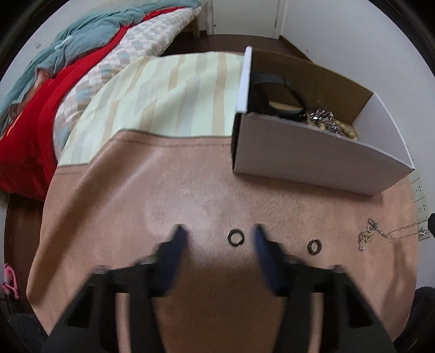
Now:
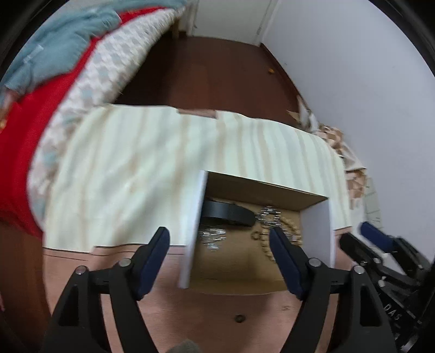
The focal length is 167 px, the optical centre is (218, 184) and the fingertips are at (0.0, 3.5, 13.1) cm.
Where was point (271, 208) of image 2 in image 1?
[323, 111]
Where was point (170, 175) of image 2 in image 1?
[212, 76]
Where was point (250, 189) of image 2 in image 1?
[298, 75]
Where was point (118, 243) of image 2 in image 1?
[146, 128]
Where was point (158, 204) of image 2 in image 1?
[200, 96]
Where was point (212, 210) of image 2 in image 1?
[262, 76]
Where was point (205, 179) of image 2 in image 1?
[251, 52]
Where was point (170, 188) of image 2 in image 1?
[213, 86]
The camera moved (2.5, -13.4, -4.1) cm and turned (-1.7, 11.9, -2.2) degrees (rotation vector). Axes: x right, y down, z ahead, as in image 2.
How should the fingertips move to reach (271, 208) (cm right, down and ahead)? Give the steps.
In image 1: (323, 111)
Lens distortion: too large to triangulate
Depth by eye ≈ 23.7 cm
Right of the camera ≈ 7.8 cm
Down from the camera ≈ 3.6 cm
From the fingertips = (right, down, depth) − fingertips = (7.8, 3.6, 23.7) − (0.0, 3.5, 13.1) = (7.8, 0.1, 10.6) cm
Between the fingers? no
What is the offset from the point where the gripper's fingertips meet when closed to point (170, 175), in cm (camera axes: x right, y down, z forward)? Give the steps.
In image 1: (212, 76)
Lens distortion: too large to triangulate
Depth by eye ≈ 21.6 cm
Right of the camera ≈ -6.5 cm
Down from the camera ≈ -1.1 cm
From the fingertips = (right, down, depth) − fingertips = (-6.5, -1.1, 21.6) − (0.0, 3.5, 13.1) = (-6.5, -4.6, 8.5) cm
Between the fingers? no
